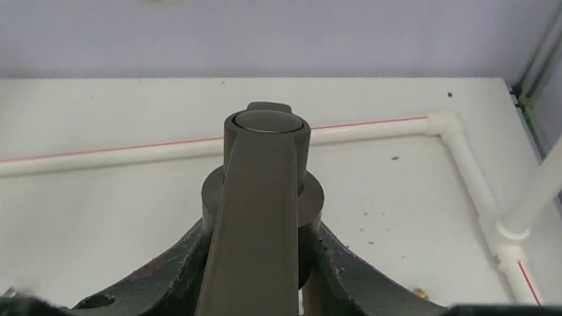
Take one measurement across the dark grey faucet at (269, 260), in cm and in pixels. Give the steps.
True span ≈ 2.3 cm
Opposite edges: (208, 254), (309, 265)
Apparent span = √((309 - 208)² + (265 - 254)²) = 102 px
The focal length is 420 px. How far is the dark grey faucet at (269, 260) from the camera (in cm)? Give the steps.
Distance = focal length · true span / apparent span = 420 · 2.3 / 102 = 9.5 cm
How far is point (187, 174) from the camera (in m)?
0.578
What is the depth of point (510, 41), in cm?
62.9
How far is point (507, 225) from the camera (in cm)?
44.2
